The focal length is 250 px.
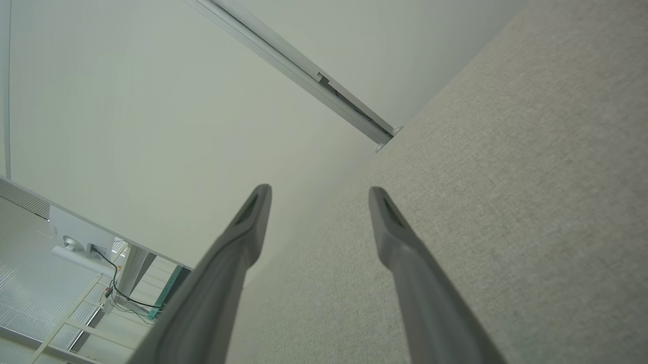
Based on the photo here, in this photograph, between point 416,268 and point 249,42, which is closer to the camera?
point 416,268

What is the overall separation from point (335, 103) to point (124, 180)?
801mm

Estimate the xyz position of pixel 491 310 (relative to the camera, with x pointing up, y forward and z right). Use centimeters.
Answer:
(-8.1, 14.9, 10.4)

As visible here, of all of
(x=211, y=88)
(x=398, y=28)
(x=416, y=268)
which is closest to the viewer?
(x=416, y=268)

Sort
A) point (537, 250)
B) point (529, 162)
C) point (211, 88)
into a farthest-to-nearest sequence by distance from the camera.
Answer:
point (211, 88)
point (529, 162)
point (537, 250)

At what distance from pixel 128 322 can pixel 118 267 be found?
158.4 cm

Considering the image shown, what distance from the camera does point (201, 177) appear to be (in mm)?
833

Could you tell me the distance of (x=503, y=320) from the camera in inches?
5.53

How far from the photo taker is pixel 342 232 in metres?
0.352

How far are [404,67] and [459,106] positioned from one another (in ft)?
1.188

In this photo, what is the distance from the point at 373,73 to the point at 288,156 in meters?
0.339

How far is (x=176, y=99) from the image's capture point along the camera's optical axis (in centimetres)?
68.9

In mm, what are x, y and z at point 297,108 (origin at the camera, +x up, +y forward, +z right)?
(196, 679, -70)

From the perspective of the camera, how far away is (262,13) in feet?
1.827

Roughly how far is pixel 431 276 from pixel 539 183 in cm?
15.7

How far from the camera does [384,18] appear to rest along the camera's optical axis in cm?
54.4

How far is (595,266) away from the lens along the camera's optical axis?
12.0cm

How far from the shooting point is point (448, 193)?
0.226 metres

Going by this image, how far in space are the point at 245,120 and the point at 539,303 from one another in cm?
71.1

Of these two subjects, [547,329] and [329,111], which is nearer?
[547,329]

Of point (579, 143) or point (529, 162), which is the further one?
point (529, 162)

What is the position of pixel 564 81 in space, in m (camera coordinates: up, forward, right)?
(0.079, 0.189, 0.193)

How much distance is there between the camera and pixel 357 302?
0.812 feet
